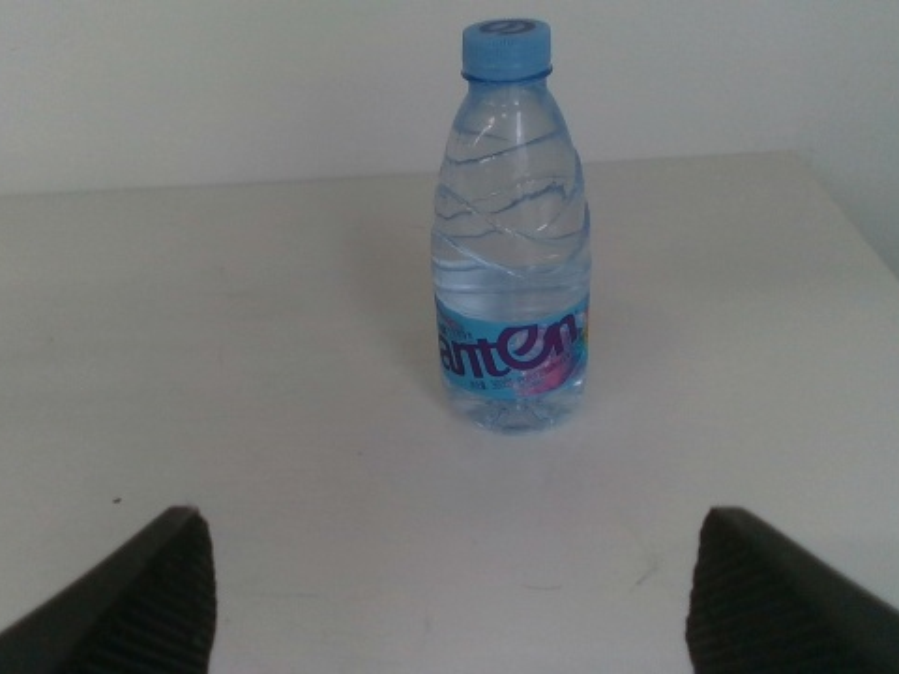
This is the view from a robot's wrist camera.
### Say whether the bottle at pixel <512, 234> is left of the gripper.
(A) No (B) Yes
A

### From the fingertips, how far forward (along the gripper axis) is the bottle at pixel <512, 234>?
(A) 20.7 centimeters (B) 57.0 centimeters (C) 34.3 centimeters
A

